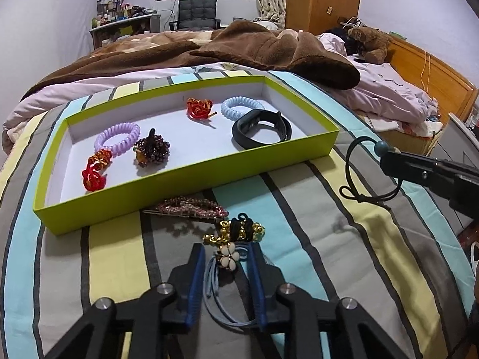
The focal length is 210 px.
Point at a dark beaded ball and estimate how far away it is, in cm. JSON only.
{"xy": [151, 148], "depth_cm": 16.2}
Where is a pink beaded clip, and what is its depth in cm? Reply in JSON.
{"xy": [191, 208], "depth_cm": 13.5}
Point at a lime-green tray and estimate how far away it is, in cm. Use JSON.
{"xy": [194, 180], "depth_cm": 14.6}
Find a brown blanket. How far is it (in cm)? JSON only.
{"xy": [262, 49], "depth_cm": 52.5}
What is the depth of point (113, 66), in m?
0.505
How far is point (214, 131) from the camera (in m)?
0.211
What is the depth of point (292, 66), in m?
0.446
